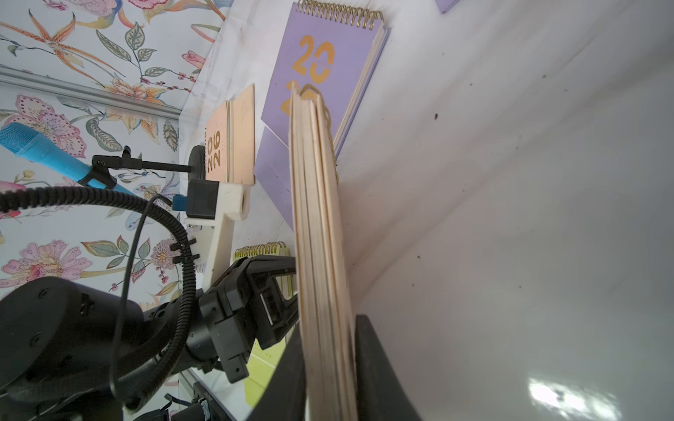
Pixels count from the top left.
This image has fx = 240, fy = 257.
the spot at column 516, row 211 distance to camera: 0.132 m
the spot at column 595, row 86 distance to camera: 0.111 m
the spot at column 331, row 24 distance to camera: 0.238 m
the spot at column 111, row 48 distance to camera: 0.570 m
the spot at column 132, row 193 distance to camera: 0.724 m
the spot at column 564, row 379 distance to camera: 0.117 m
lens-to-spot at column 476, row 184 distance: 0.147 m
